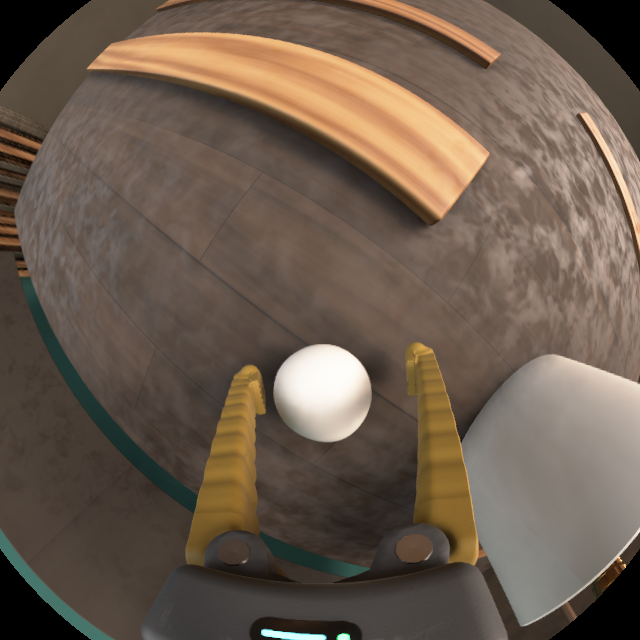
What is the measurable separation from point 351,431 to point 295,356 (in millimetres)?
80

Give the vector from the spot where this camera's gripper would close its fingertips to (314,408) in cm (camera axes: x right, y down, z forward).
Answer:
(-1.8, 1.2, -6.1)

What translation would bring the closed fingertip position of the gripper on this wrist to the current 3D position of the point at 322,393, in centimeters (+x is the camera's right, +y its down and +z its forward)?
(-1.2, 0.1, -5.8)

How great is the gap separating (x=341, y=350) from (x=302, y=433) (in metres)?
0.078

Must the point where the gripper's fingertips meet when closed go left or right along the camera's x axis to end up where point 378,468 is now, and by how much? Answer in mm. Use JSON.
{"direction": "right", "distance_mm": 64}

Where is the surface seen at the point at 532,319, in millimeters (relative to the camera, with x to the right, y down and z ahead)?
(291, -1, 233)

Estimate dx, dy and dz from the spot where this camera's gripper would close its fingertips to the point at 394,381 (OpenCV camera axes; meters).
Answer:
(0.070, 0.016, 0.025)

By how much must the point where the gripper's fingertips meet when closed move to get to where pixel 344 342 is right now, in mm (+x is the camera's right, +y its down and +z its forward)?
(12, -29, 23)

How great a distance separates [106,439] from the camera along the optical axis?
361 mm

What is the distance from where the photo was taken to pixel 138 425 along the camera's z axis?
0.933 feet

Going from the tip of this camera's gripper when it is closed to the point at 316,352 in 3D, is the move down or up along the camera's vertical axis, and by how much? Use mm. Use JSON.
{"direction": "up", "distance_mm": 26}

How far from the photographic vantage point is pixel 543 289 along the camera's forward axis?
0.227 metres

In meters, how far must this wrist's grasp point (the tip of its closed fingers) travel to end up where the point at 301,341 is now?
0.052

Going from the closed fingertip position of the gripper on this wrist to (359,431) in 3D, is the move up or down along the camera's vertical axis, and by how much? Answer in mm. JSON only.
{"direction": "down", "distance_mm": 81}

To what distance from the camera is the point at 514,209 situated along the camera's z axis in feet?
0.715

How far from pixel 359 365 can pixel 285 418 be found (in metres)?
0.077

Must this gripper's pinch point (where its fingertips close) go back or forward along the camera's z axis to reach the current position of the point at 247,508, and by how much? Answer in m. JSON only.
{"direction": "back", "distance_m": 0.161}

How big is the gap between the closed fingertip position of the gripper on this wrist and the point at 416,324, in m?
0.105

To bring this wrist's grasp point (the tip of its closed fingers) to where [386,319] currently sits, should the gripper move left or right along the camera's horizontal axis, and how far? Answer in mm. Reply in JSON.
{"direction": "right", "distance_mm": 57}

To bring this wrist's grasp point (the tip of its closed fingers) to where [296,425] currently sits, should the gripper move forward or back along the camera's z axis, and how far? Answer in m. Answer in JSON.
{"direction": "back", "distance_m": 0.051}
